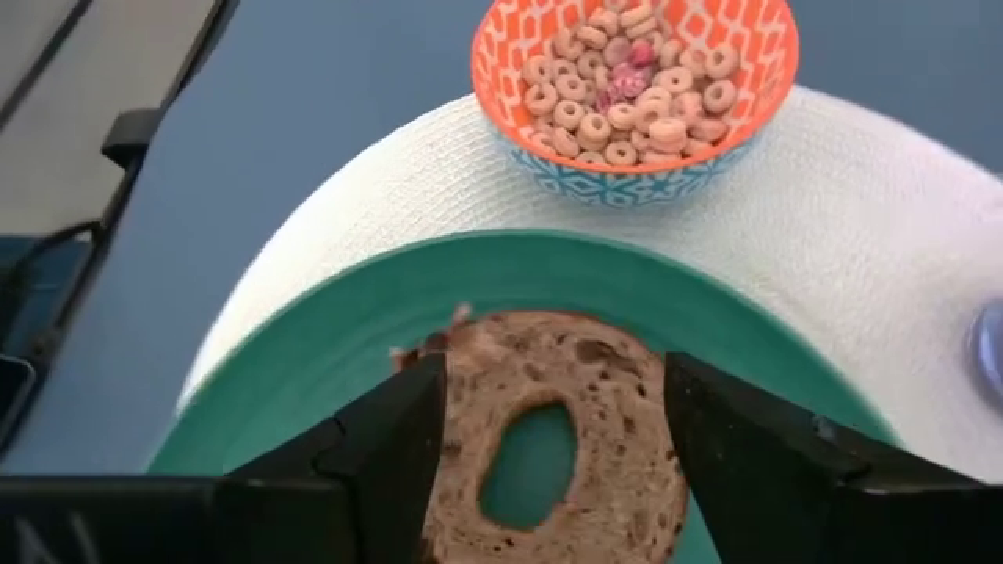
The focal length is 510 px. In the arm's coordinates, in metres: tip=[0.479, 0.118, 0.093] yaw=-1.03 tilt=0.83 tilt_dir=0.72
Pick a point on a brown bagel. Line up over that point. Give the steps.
Brown bagel: pixel (541, 431)
Spot straight below the gripper: (571, 422)
Gap right in the image: about -0.011 m
Gap up in the image: about -0.001 m
Image right, in the arm's axes = (cos(yaw), sin(yaw)) = (cos(-1.03), sin(-1.03)) = (0.515, -0.857)
Image up, in the arm's axes = (-sin(yaw), cos(yaw)) = (0.857, 0.515)
Move = gap right * image right + gap up * image up = -0.011 * (0.515, -0.857) + (-0.001) * (0.857, 0.515) = (-0.007, 0.009) m
New position = tip + move = (0.479, 0.118) + (-0.007, 0.009) = (0.472, 0.127) m
Length of the move = sqrt((-0.007)^2 + 0.009^2) = 0.011 m
Lined up to begin with (within 0.02 m)? 0.011 < 0.02, so yes
